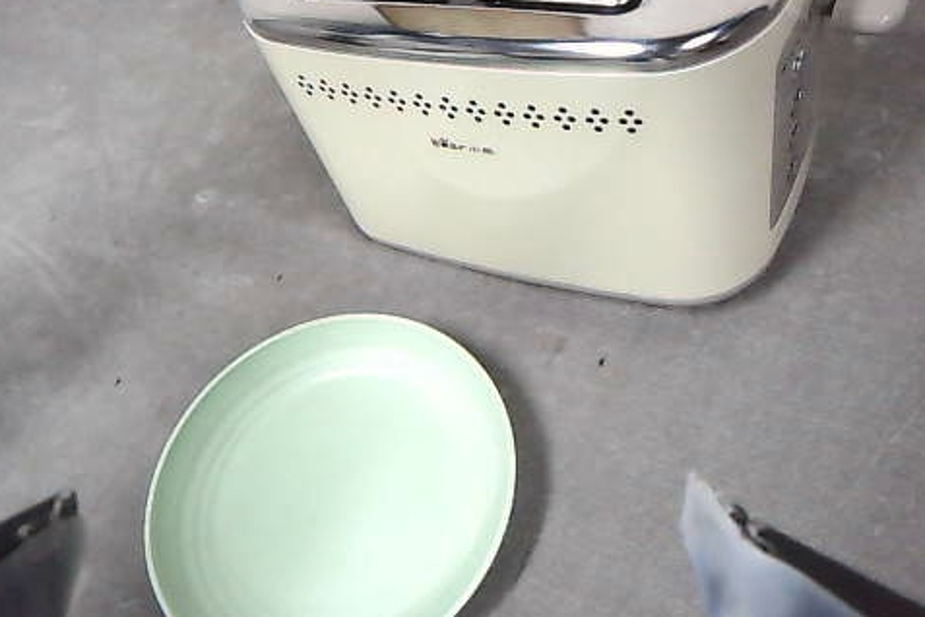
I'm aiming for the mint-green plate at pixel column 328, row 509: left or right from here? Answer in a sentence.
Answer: The mint-green plate at pixel column 328, row 509 lies to the gripper's left.
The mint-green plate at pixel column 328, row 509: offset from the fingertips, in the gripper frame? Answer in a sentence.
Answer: Measured from the fingertips in the end effector's frame, the mint-green plate at pixel column 328, row 509 lies 0.033 m left, 0.171 m down and 0.278 m forward.
